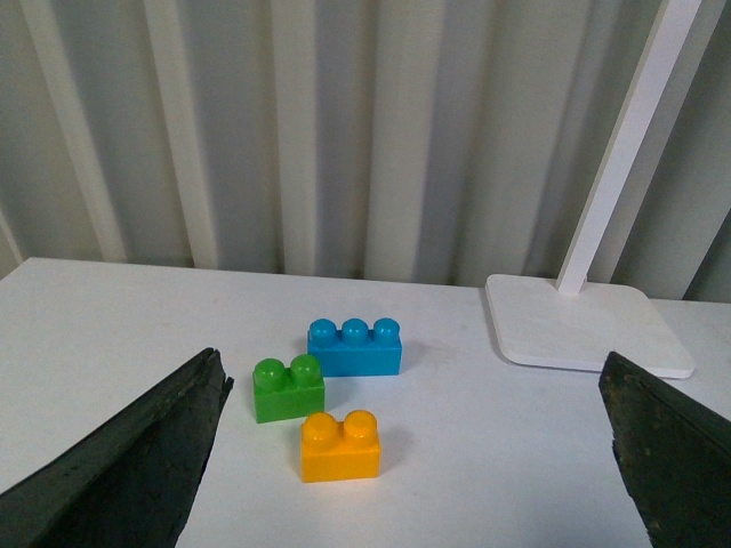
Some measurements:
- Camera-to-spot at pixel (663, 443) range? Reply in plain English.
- 8.0cm or so.
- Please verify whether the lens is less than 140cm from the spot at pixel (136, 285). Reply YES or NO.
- YES
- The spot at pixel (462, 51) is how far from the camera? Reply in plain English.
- Maybe 54.7cm.
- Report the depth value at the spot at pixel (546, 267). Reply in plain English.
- Roughly 71.1cm.
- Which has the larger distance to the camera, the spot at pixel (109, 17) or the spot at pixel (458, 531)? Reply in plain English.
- I'd go with the spot at pixel (109, 17).
